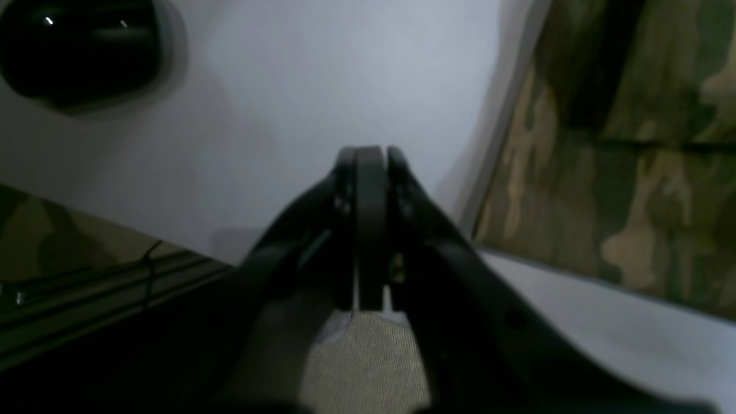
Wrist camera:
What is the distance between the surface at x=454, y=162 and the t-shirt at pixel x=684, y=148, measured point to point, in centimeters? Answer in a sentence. The vector from the surface at x=454, y=162 to the t-shirt at pixel x=684, y=148 has a length of 9.6 centimetres.
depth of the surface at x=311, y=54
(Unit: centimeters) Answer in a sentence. Looking through the camera, the surface at x=311, y=54 is about 20.5 centimetres away.
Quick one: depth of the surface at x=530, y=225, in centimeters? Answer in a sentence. The surface at x=530, y=225 is at a depth of 17.7 centimetres.
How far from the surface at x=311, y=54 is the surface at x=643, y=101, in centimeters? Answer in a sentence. The 3D distance between the surface at x=643, y=101 and the surface at x=311, y=54 comes to 15.6 centimetres.
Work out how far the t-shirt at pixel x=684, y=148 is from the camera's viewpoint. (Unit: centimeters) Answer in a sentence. From the lens, the t-shirt at pixel x=684, y=148 is about 16.0 centimetres away.
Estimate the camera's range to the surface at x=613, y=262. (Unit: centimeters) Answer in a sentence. The image puts the surface at x=613, y=262 at a depth of 17.0 centimetres.
